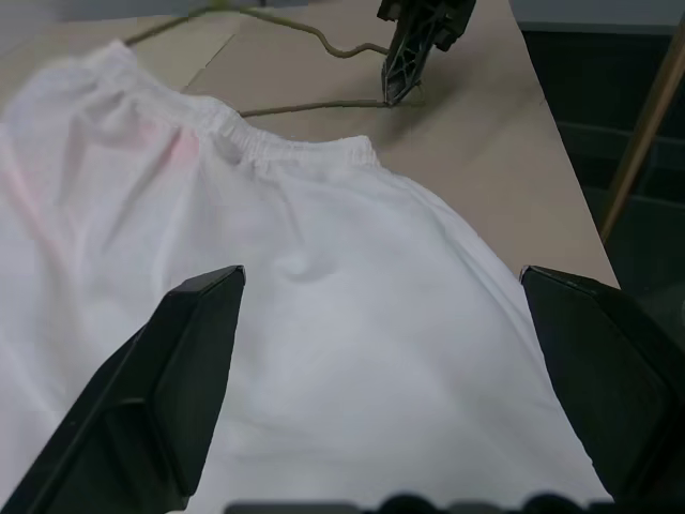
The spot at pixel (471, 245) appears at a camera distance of 9 in.
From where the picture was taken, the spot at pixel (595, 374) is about 3 in away.
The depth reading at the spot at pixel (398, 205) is 11 in.
